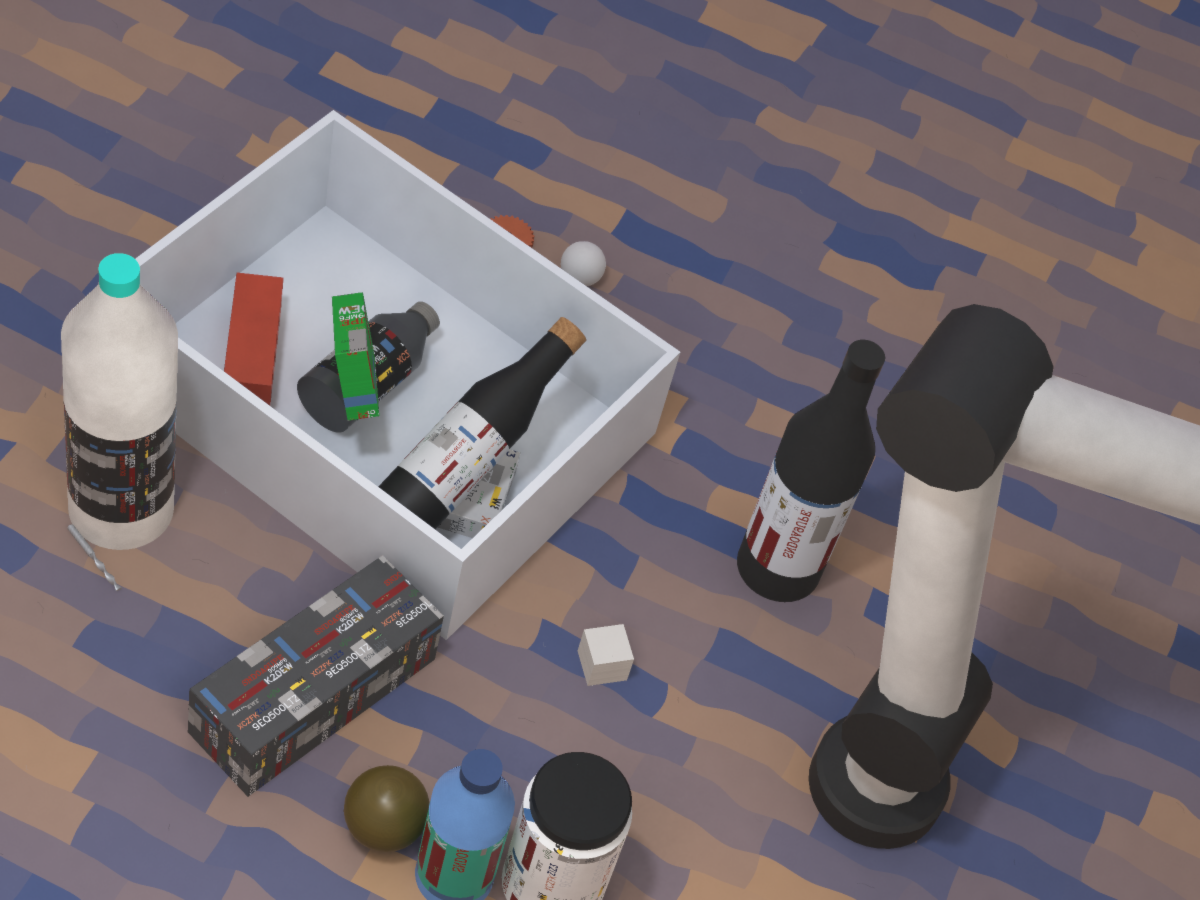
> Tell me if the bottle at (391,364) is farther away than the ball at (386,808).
yes
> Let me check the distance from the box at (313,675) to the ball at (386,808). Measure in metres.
Best guess: 0.12 meters.
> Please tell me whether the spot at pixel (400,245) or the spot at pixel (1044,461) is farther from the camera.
It's the spot at pixel (400,245).
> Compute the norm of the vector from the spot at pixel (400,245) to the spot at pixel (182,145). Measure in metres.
It's about 0.24 meters.
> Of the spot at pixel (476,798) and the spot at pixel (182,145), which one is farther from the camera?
The spot at pixel (182,145) is deeper.
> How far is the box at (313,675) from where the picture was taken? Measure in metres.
1.77 meters.
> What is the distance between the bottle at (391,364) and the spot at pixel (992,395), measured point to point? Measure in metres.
Around 0.68 meters, point to point.
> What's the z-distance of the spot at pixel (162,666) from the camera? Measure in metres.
It's about 1.83 meters away.
